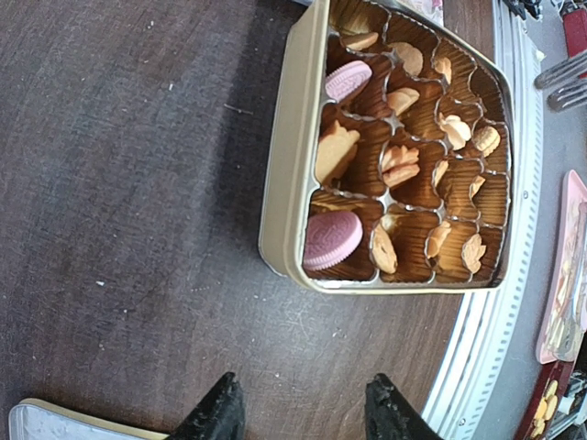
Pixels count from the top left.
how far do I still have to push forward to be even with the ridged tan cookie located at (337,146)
101 mm
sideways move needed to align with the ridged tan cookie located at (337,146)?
Right 17 mm
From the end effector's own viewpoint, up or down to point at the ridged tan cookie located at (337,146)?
Up
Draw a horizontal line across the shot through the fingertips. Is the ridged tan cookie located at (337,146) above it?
Yes
